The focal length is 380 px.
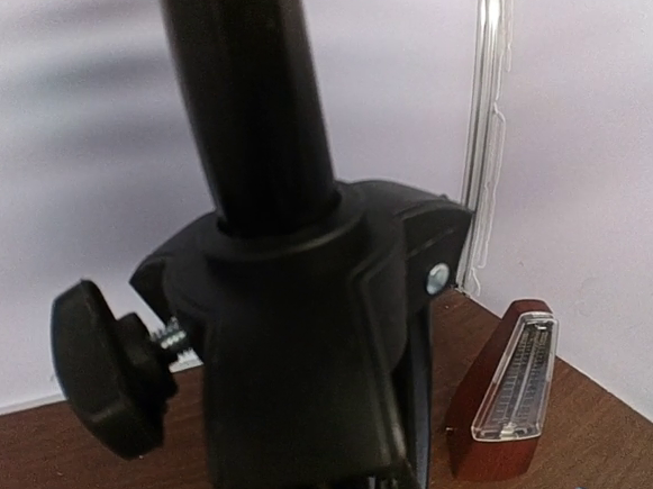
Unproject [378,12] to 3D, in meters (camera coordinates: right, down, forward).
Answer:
(0.074, -0.351, 0.496)

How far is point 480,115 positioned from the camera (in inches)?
25.22

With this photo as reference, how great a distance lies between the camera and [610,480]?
11.79 inches

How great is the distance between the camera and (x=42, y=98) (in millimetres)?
336

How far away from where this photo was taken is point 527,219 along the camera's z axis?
61.9 centimetres

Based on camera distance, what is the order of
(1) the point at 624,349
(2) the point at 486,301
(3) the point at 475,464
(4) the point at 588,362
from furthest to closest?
(2) the point at 486,301 > (4) the point at 588,362 > (1) the point at 624,349 > (3) the point at 475,464

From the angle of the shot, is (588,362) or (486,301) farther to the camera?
(486,301)

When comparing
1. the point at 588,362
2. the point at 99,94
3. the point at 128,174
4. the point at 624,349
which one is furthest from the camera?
the point at 588,362

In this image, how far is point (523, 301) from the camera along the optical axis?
0.316m

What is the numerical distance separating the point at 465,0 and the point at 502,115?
0.226 meters

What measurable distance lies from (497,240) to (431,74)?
1.115 feet

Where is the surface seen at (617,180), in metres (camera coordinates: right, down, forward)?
(0.435, -0.103, 0.447)

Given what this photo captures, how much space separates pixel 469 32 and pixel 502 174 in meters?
0.276

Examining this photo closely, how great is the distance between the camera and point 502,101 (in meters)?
0.615

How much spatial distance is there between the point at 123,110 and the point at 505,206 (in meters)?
0.648

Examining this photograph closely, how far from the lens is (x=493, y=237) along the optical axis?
0.700 m

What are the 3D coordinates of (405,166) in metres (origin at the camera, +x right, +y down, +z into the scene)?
(0.131, -0.131, 0.618)

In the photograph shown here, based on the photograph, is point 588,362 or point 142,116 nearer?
point 142,116

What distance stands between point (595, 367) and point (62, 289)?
2.728 feet

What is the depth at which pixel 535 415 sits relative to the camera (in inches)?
12.46

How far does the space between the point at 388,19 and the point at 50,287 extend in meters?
0.613

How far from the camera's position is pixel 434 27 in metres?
0.549

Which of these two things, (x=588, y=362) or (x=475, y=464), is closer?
(x=475, y=464)
